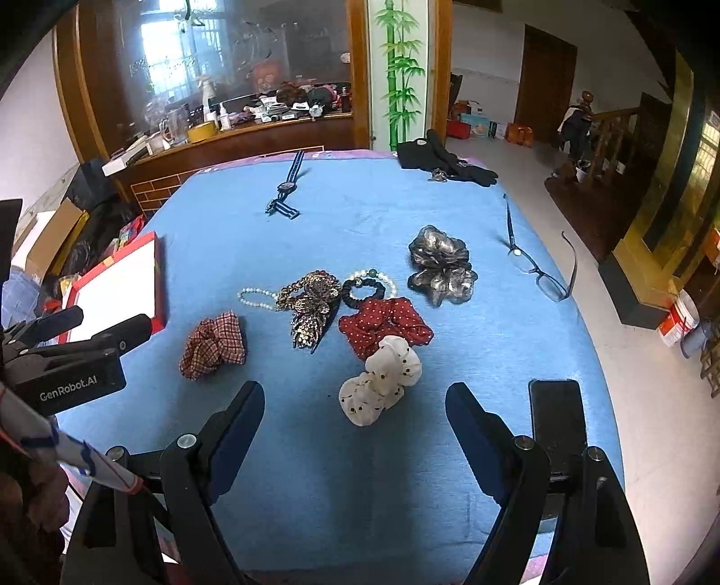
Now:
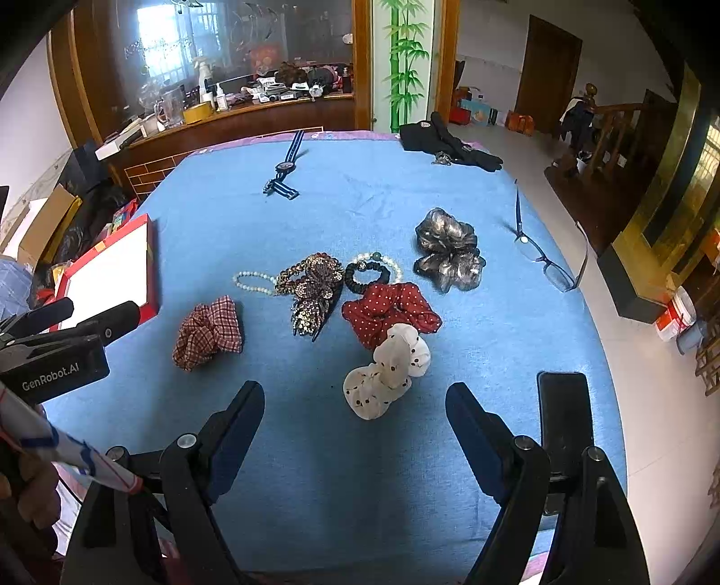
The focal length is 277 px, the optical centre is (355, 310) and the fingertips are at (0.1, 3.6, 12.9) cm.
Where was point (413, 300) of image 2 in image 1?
[405, 314]
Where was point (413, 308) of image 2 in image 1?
[405, 321]
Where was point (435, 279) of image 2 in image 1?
[428, 294]
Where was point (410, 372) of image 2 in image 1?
[402, 381]
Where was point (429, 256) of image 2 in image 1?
[422, 271]
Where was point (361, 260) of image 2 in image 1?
[357, 277]
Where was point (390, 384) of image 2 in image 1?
[381, 391]
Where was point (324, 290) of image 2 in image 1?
[321, 305]
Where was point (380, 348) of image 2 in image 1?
[371, 358]
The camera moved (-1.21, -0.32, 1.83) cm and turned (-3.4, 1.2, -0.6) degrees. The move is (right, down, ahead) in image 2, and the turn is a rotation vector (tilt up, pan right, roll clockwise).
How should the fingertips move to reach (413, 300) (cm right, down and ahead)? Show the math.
Same point in image 1: (405, 314)
Lens distortion: small
With the camera's turn undone = (405, 314) rotated by (3.4, -1.2, 0.6) degrees = (399, 298)
Shift in x = 399 - 413 = -14 px
Pixels from centre = 399 - 355 = 44 px
Depth = (focal length × move right - pixels from centre × move ahead) / shift = (277 × (-1.21) - 44 × 1.83) / (-14) = (-335.17 - 80.52) / (-14) = -415.69 / (-14) = 29.7 cm
Right of the camera = (x - centre x) × depth / focal length = (413 - 355) × 29.7 / 277 = 6.2 cm
Down from the camera = (y - centre y) × depth / focal length = (300 - 310) × 29.7 / 277 = -1.1 cm
From the fingertips = (right, down, depth) - fingertips = (6.2, -1.1, 29.7) - (0.1, 3.6, 12.9) = (6.1, -4.7, 16.8) cm
If I closed now, would that point be between the fingertips? no
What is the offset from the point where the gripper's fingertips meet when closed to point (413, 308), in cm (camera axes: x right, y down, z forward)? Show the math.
Same point in image 1: (405, 321)
Lens distortion: small
With the camera's turn undone = (405, 321) rotated by (3.4, -1.2, 0.6) degrees = (399, 305)
Shift in x = 399 - 413 = -14 px
Pixels from centre = 399 - 355 = 44 px
Depth = (focal length × move right - pixels from centre × move ahead) / shift = (277 × (-1.21) - 44 × 1.83) / (-14) = (-335.17 - 80.52) / (-14) = -415.69 / (-14) = 29.7 cm
Right of the camera = (x - centre x) × depth / focal length = (413 - 355) × 29.7 / 277 = 6.2 cm
Down from the camera = (y - centre y) × depth / focal length = (308 - 310) × 29.7 / 277 = -0.2 cm
From the fingertips = (right, down, depth) - fingertips = (6.2, -0.2, 29.7) - (0.1, 3.6, 12.9) = (6.1, -3.8, 16.8) cm
If I closed now, would that point be between the fingertips? no
